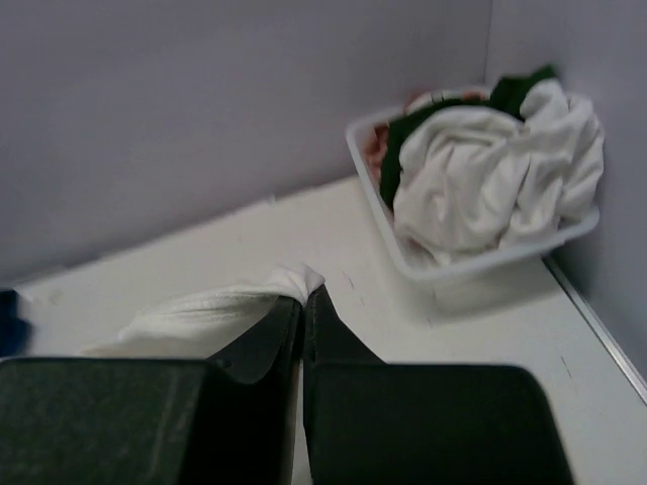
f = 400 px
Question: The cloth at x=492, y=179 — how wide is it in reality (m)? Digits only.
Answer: 0.180

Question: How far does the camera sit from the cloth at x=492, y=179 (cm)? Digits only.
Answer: 48.4

